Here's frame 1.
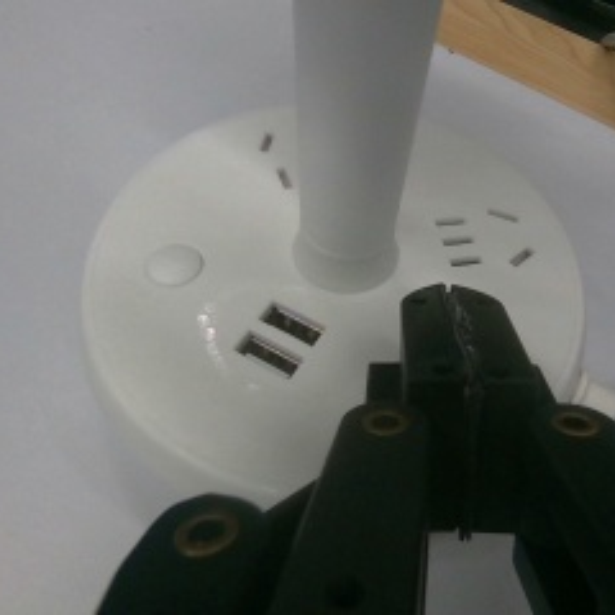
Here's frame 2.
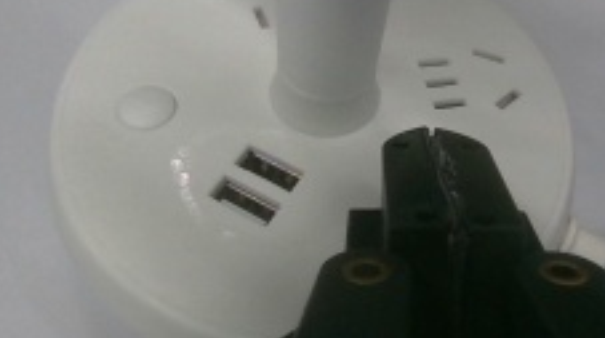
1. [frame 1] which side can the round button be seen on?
left
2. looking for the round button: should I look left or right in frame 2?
left
